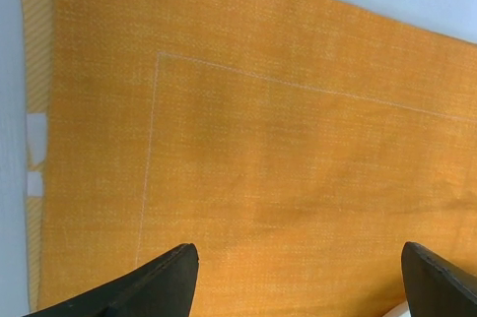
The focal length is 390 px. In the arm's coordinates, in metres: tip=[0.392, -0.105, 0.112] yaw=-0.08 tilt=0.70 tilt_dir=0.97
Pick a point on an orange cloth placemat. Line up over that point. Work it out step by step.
Orange cloth placemat: at (258, 120)
Where the gripper would land: (240, 198)
Gap right in the image: about 0.012 m
Gap up in the image: about 0.046 m
Image right, in the arm's axes = (cos(yaw), sin(yaw)) = (cos(-0.08), sin(-0.08)) = (0.997, -0.080)
Image up, in the arm's axes = (-sin(yaw), cos(yaw)) = (0.080, 0.997)
Move = gap right * image right + gap up * image up = 0.012 * (0.997, -0.080) + 0.046 * (0.080, 0.997) = (0.016, 0.045) m
Target = tip + move = (0.392, -0.105) + (0.016, 0.045) = (0.408, -0.060) m
Length of the move = sqrt(0.016^2 + 0.045^2) = 0.048 m
Lined up to begin with (within 0.02 m)? 0.048 >= 0.02, so no
